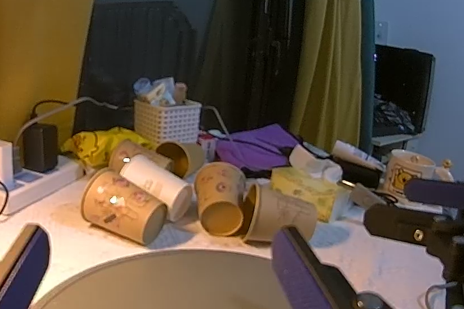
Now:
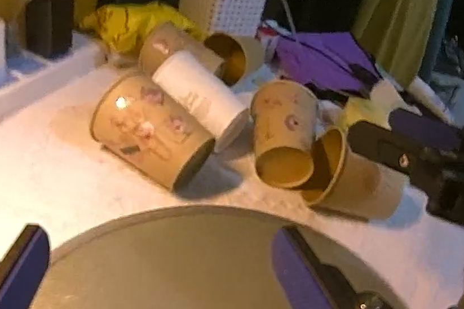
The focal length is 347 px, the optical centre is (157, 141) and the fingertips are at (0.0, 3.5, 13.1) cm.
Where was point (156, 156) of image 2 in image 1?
[128, 218]
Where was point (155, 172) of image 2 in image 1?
[128, 233]
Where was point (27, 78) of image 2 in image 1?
[29, 184]
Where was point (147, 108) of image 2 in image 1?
[118, 189]
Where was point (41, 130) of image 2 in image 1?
[44, 218]
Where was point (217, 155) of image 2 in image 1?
[173, 223]
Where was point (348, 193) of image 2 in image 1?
[269, 224]
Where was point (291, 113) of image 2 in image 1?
[219, 182]
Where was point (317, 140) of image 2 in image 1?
[244, 199]
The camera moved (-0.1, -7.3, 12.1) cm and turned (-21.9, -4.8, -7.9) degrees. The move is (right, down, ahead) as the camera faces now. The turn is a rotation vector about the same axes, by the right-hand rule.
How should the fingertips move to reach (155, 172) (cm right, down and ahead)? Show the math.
Match in image 1: (128, 233)
Lens distortion: small
Without the rotation = (128, 233) rotated by (21.9, 4.8, 7.9) degrees = (155, 96)
Shift in y = 96 - 172 = -76 px
Pixels from centre = 96 - 141 = -45 px
Depth = (focal length * move down - pixels from centre * move ahead) / shift = (347 * (-7.3) - (-45) * 12.1) / (-76) = (-2533.1 - (-544.5)) / (-76) = -1988.6 / (-76) = 26.2 cm
Right of the camera = (x - centre x) * depth / focal length = (155 - 157) * 26.2 / 347 = -0.2 cm
Down from the camera = (y - centre y) * depth / focal length = (172 - 141) * 26.2 / 347 = 2.3 cm
From the fingertips = (right, down, depth) - fingertips = (-0.2, 2.3, 26.2) - (0.0, 3.5, 13.1) = (-0.2, -1.2, 13.1) cm
Between the fingers? no
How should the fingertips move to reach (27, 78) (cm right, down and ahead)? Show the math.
Match in image 1: (29, 184)
Lens distortion: too large to triangulate
Depth ~ 32.5 cm
Right of the camera ~ -13.0 cm
Down from the camera ~ -6.3 cm
From the fingertips = (right, down, depth) - fingertips = (-13.0, -6.3, 32.5) - (0.0, 3.5, 13.1) = (-13.0, -9.8, 19.4) cm
Between the fingers? no
